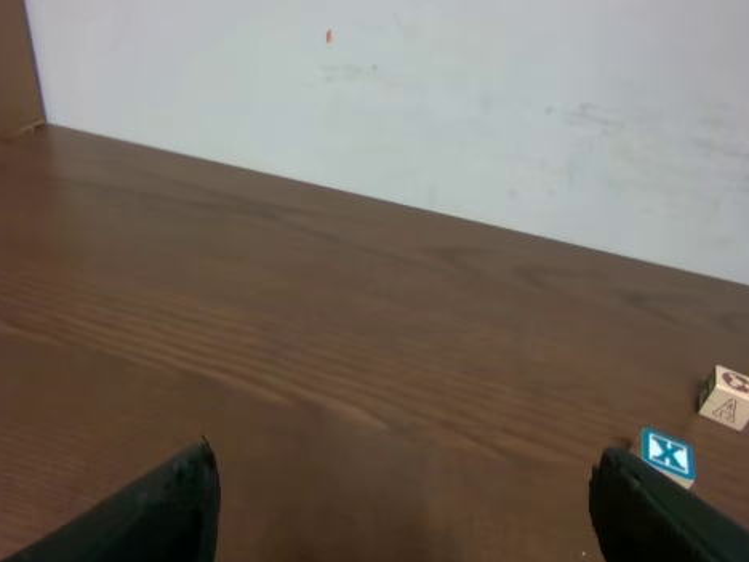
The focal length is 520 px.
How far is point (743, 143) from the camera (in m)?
0.522
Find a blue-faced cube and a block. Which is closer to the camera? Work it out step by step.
Blue-faced cube: at (664, 450), depth ≈ 30.3 cm
Block: at (728, 397), depth ≈ 36.9 cm
Compare the depths: 30.3 < 36.9
Answer: blue-faced cube
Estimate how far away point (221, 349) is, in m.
0.358
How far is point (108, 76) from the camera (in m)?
0.606
